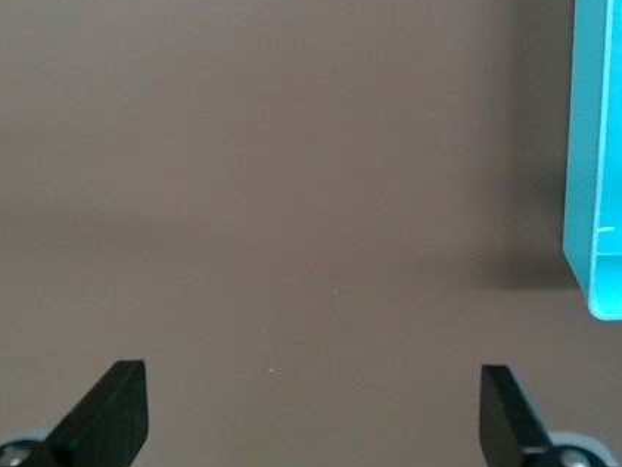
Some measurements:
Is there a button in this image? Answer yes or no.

no

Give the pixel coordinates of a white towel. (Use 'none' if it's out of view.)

none

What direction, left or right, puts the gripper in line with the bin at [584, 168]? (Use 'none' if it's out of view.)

right

